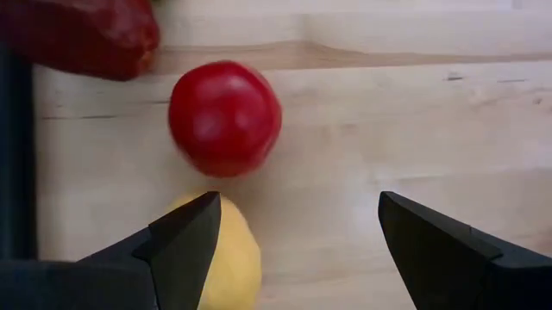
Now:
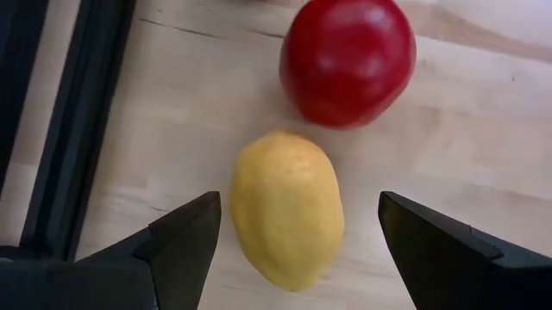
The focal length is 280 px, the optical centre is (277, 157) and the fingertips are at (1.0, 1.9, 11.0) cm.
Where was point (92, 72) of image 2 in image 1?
[7, 184]
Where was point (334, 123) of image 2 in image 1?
[231, 174]
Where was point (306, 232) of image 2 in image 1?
[224, 277]
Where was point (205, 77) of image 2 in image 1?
[117, 154]
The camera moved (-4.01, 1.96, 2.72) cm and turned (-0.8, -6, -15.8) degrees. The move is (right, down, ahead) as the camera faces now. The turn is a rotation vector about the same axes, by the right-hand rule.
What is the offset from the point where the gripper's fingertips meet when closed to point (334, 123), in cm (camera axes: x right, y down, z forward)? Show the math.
In image 1: (231, 174)
Lens distortion: small
With the camera's turn undone = (231, 174) rotated by (0.8, 6, 15.8) degrees = (258, 161)
Shift in x = 258 - 334 = -76 px
Pixels from centre = 258 - 277 = -19 px
Depth = (focal length * move right - pixels from centre * move ahead) / shift = (280 * (-4.01) - (-19) * 2.72) / (-76) = (-1122.8 - (-51.68)) / (-76) = -1071.12 / (-76) = 14.1 cm
Right of the camera = (x - centre x) * depth / focal length = (334 - 277) * 14.1 / 280 = 2.9 cm
Down from the camera = (y - centre y) * depth / focal length = (123 - 157) * 14.1 / 280 = -1.7 cm
From the fingertips = (right, down, depth) - fingertips = (2.9, -1.7, 14.1) - (1.0, 1.9, 11.0) = (1.9, -3.6, 3.1) cm
Between the fingers? no
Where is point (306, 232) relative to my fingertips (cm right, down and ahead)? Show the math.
In image 1: (224, 277)
Lens distortion: small
With the camera's turn undone = (224, 277) rotated by (0.8, 6, 15.8) degrees = (225, 256)
Shift in x = 225 - 306 = -81 px
Pixels from centre = 225 - 277 = -52 px
Depth = (focal length * move right - pixels from centre * move ahead) / shift = (280 * (-4.01) - (-52) * 2.72) / (-81) = (-1122.8 - (-141.44)) / (-81) = -981.36 / (-81) = 12.1 cm
Right of the camera = (x - centre x) * depth / focal length = (306 - 277) * 12.1 / 280 = 1.3 cm
Down from the camera = (y - centre y) * depth / focal length = (232 - 157) * 12.1 / 280 = 3.2 cm
From the fingertips = (right, down, depth) - fingertips = (1.3, 3.2, 12.1) - (1.0, 1.9, 11.0) = (0.3, 1.3, 1.1) cm
Between the fingers? maybe
